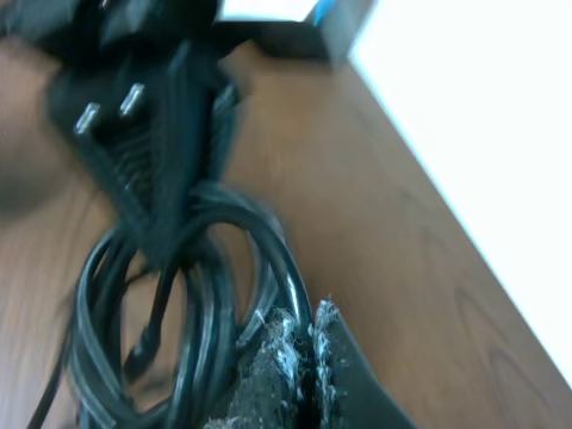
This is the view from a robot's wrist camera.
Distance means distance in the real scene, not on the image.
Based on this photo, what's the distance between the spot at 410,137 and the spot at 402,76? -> roughly 5.6 inches
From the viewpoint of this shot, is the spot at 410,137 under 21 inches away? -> no
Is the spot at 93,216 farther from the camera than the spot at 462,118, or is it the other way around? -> The spot at 462,118 is deeper.
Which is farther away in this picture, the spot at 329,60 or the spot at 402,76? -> The spot at 402,76 is further away.
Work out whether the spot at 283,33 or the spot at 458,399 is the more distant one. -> It's the spot at 458,399.
